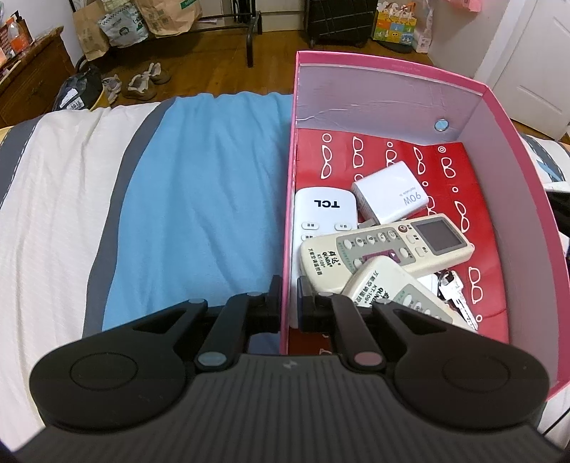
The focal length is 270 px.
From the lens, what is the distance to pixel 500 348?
5.2 cm

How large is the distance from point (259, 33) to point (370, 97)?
1.401 metres

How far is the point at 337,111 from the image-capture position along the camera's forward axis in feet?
0.855

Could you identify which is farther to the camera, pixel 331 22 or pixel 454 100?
pixel 331 22

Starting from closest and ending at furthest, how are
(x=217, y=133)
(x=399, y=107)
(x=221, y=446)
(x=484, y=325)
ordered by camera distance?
(x=221, y=446) → (x=484, y=325) → (x=399, y=107) → (x=217, y=133)

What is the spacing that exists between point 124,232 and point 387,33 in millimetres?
1651

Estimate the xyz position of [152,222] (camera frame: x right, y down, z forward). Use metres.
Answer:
(-0.137, -0.002, 0.251)

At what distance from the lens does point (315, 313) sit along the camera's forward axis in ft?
0.316

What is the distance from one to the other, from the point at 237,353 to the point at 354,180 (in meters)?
0.224

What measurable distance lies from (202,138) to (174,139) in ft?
0.124

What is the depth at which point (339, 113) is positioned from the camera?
0.264m

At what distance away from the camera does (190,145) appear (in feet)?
0.972

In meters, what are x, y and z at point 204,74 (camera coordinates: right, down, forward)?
(-0.371, -0.682, 1.047)

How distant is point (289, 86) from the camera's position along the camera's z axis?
3.337ft

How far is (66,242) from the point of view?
0.237 metres

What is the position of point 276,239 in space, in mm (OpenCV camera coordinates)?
(-9, 14, 242)

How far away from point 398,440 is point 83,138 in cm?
46.4

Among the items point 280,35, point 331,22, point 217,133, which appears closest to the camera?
point 217,133

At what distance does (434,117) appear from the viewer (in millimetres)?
251

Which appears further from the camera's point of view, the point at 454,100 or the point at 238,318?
the point at 454,100

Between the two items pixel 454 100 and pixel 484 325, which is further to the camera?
pixel 454 100

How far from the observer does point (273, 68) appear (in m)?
1.075

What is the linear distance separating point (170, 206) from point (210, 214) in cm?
4.6
